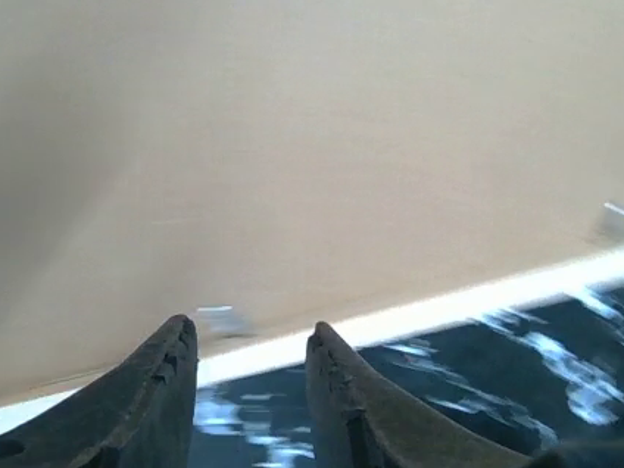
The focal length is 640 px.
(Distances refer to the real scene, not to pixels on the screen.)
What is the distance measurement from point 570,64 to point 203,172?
0.158m

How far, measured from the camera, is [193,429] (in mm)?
304

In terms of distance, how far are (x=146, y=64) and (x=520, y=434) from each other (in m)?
0.300

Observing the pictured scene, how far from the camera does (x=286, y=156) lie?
252mm

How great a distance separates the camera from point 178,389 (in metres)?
0.109

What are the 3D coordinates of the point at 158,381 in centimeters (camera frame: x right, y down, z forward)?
(-2.4, 2.3, 9.7)

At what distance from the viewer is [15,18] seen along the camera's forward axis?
206 mm

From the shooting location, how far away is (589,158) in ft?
0.974

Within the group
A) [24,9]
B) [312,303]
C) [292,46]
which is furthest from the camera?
[312,303]

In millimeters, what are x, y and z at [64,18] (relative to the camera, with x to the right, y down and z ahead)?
(-84, -73, 210)

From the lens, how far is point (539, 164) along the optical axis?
0.952 ft

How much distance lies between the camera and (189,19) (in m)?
0.219

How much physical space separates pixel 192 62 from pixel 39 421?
0.558 ft

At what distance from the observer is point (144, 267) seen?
0.259 m

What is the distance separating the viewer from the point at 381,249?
0.934 feet

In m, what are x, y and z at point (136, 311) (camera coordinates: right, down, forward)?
(-0.076, 0.033, 0.268)

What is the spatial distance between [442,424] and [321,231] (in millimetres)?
189

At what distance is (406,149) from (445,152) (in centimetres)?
1.8

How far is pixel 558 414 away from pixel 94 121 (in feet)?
1.020

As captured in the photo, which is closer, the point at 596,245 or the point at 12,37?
the point at 12,37

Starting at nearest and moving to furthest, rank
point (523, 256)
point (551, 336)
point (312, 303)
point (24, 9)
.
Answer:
point (24, 9) → point (312, 303) → point (523, 256) → point (551, 336)

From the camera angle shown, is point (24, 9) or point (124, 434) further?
point (24, 9)

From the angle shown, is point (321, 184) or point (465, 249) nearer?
point (321, 184)
